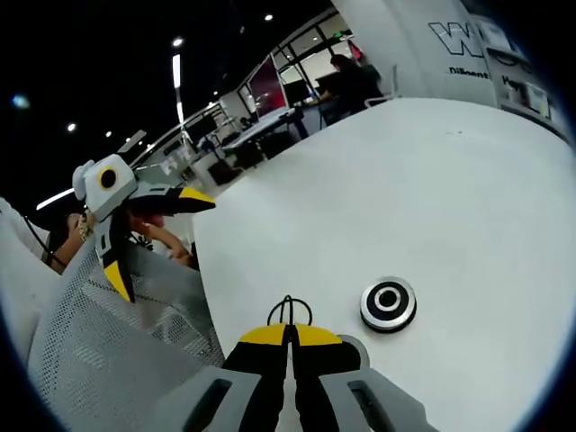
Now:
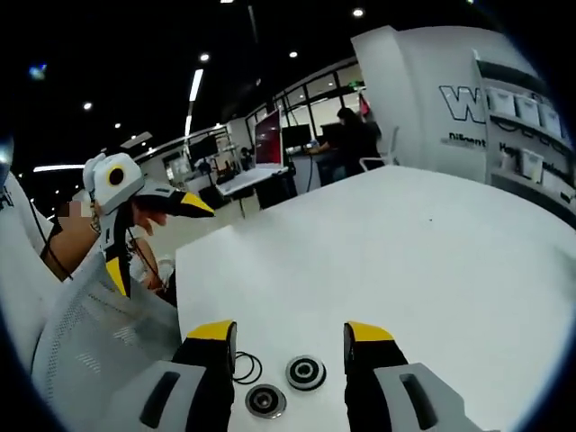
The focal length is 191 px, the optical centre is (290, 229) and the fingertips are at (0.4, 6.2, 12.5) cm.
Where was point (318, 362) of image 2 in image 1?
[404, 285]
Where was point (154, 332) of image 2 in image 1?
[173, 304]
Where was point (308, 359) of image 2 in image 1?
[391, 282]
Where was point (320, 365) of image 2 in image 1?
[409, 291]
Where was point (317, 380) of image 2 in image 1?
[407, 313]
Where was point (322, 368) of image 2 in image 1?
[412, 292]
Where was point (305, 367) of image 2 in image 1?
[389, 294]
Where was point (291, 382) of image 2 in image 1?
[370, 323]
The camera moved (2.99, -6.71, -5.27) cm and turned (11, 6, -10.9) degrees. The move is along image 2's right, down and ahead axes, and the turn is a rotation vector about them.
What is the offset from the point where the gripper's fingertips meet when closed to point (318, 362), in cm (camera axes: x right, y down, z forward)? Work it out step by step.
Match in image 1: (404, 285)
Lens distortion: too large to triangulate
Depth ~ 17.2 cm
Right of the camera ~ 3.0 cm
Down from the camera ~ 14.6 cm
From the fingertips = (right, down, depth) - fingertips = (3.0, 14.6, 17.2) - (0.4, 6.2, 12.5) = (2.6, 8.4, 4.7) cm
Would the fingertips close on that exact spot? no
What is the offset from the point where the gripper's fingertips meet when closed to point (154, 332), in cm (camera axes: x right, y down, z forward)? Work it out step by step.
Match in image 1: (173, 304)
Lens distortion: too large to triangulate
Depth ~ 22.0 cm
Right of the camera ~ -22.4 cm
Down from the camera ~ 16.9 cm
From the fingertips = (right, down, depth) - fingertips = (-22.4, 16.9, 22.0) - (0.4, 6.2, 12.5) = (-22.8, 10.7, 9.5) cm
Would the fingertips close on that exact spot? no
